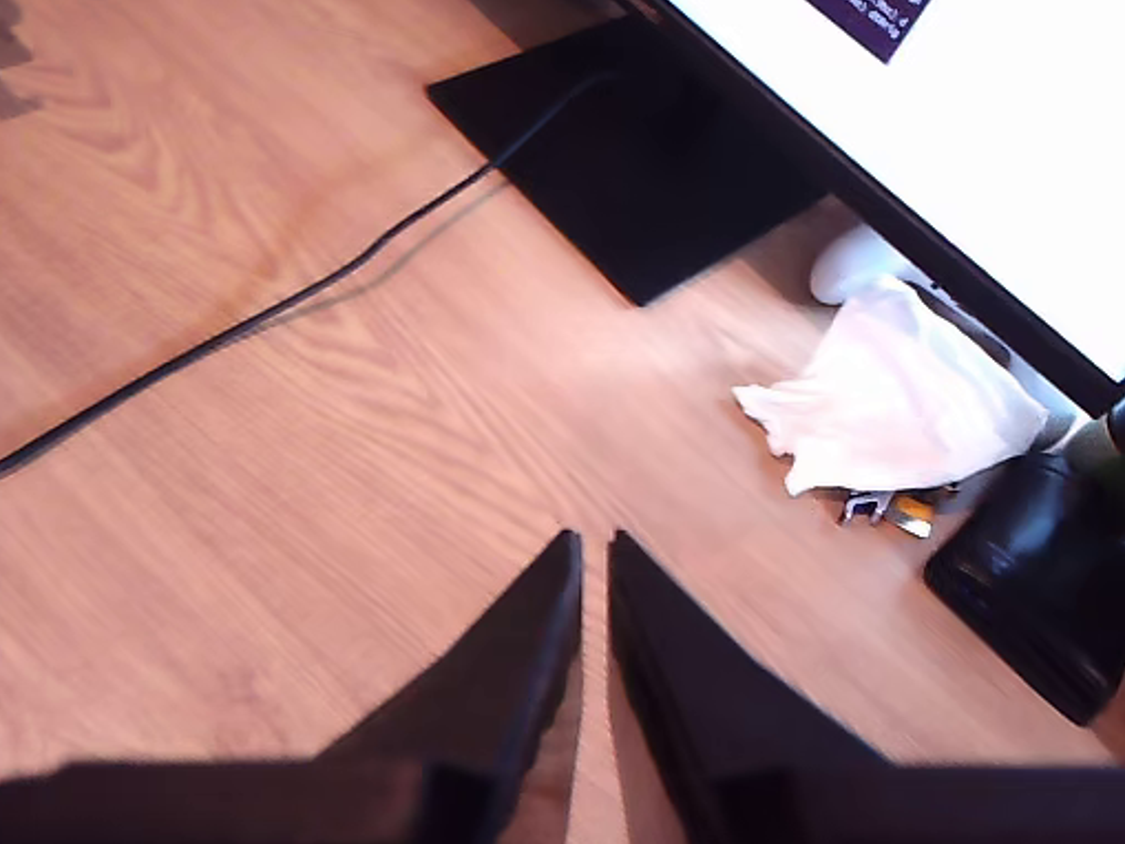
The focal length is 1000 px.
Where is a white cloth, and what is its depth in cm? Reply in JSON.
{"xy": [900, 405], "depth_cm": 48.0}
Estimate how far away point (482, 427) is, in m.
0.455
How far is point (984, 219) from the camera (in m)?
0.416
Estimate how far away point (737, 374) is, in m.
0.521
